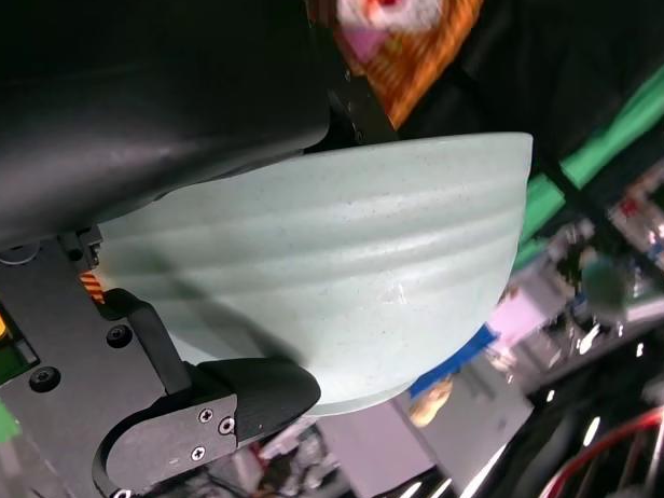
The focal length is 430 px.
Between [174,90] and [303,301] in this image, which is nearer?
[174,90]

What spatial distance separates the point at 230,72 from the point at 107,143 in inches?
0.81

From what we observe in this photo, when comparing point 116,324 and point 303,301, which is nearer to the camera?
point 116,324

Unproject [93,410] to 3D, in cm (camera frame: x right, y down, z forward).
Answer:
(-3.9, 2.6, 6.9)

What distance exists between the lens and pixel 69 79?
4.9cm

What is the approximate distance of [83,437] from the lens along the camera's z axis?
6.7cm

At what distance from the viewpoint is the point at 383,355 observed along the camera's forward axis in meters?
0.12

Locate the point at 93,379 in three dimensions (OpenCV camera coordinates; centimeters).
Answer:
(-3.9, 2.2, 7.0)

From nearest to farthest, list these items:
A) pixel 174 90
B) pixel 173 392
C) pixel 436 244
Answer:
pixel 174 90
pixel 173 392
pixel 436 244

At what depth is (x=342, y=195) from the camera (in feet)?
0.30

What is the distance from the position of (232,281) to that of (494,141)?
7.1 centimetres

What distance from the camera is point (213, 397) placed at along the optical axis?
85mm

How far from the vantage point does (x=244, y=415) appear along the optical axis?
92mm

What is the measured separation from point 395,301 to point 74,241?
0.240ft

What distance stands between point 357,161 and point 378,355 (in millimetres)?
58

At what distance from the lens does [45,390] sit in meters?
0.06

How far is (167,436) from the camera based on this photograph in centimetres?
7.9

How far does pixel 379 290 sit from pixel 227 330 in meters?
0.04

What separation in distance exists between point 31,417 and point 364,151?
0.07 meters

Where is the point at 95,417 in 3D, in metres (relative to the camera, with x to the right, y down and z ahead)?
(-0.039, 0.028, 0.069)

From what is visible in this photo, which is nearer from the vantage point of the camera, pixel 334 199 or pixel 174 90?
pixel 174 90

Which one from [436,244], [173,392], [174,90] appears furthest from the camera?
[436,244]

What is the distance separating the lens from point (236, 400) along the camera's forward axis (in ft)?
0.29
